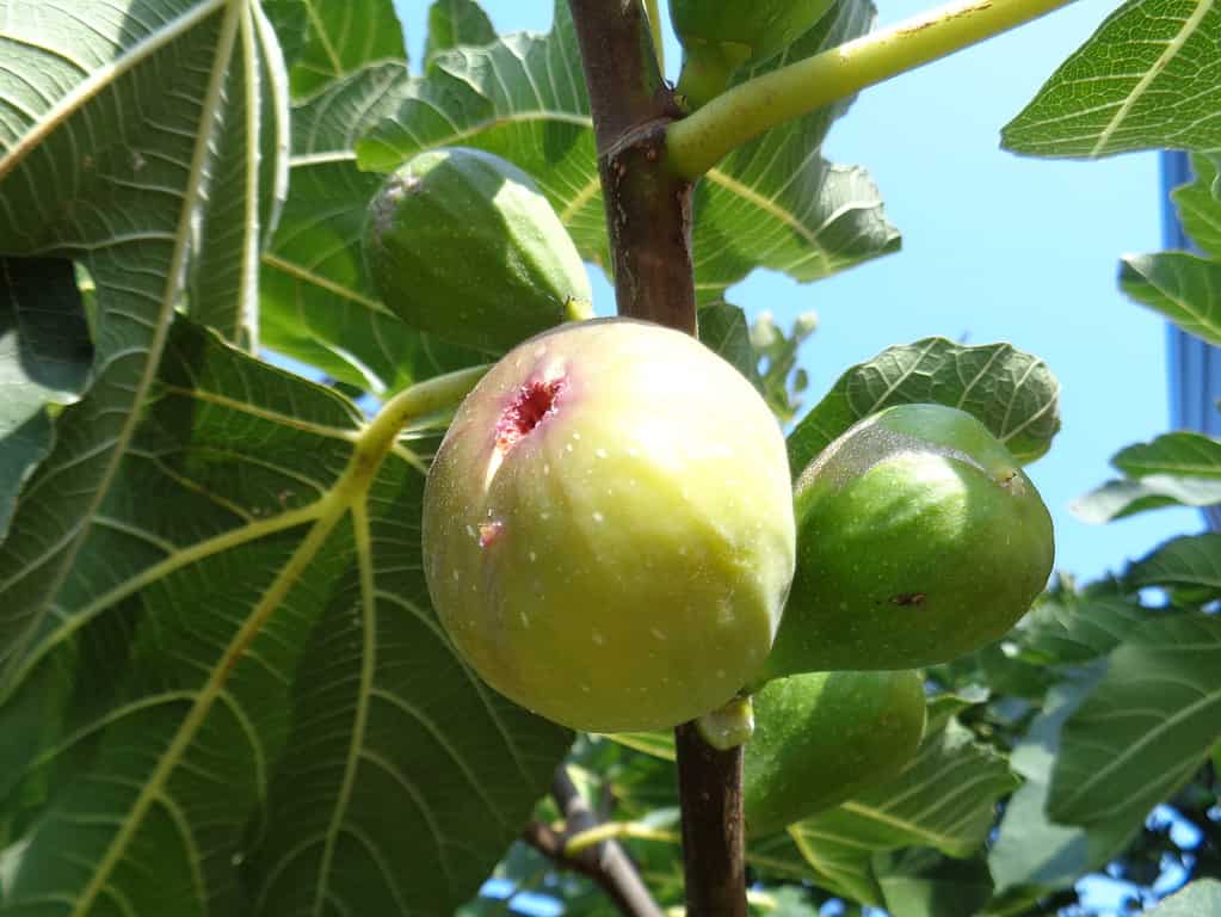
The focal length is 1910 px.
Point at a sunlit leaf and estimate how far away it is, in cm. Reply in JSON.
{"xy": [941, 381], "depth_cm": 32.1}
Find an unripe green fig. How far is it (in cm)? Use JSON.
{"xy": [611, 528], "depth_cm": 23.3}
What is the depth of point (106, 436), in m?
0.338
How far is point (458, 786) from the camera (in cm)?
36.8
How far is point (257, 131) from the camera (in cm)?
37.1
